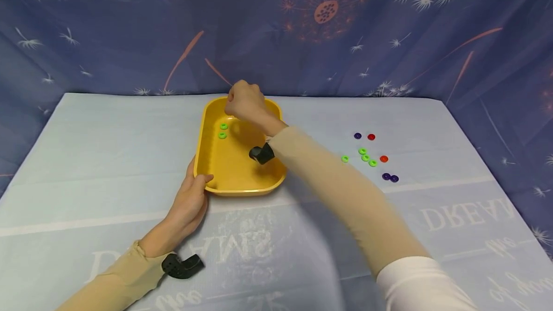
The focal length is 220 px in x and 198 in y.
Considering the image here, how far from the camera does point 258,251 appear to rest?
37.6cm

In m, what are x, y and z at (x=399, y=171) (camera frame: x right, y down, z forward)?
(0.278, 0.041, 0.484)

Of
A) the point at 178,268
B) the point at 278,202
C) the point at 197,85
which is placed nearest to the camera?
the point at 178,268

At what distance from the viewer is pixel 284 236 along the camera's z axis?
1.296ft

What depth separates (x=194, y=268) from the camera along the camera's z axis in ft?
1.084

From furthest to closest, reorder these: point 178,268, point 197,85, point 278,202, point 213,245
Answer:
point 197,85, point 278,202, point 213,245, point 178,268

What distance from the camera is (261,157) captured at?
0.359 metres

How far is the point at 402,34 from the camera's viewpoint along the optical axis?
0.438 meters

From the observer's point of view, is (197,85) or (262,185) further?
(197,85)

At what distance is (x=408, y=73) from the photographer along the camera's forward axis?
0.565m

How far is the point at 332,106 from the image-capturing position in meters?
0.583

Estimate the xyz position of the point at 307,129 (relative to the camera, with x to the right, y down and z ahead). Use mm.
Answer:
(79, -72, 542)

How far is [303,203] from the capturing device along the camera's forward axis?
0.430 metres

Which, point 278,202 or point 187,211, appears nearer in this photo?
point 187,211

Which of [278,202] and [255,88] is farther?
[278,202]

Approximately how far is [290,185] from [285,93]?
0.276 m

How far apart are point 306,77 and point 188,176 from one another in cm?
36.5

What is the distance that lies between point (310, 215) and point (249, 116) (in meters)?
0.243

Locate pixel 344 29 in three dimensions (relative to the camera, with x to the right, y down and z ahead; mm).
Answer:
(129, -265, 408)

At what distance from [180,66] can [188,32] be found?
86 mm

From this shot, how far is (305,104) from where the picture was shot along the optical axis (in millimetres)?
581

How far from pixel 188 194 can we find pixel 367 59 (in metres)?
0.502

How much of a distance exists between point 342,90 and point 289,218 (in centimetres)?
40.5
